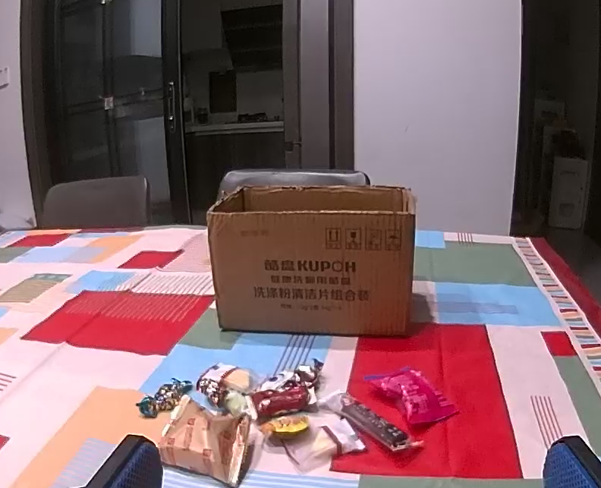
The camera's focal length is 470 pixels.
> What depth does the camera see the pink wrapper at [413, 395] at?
394 mm
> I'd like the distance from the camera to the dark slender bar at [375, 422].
371 mm
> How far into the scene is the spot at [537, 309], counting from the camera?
583 mm
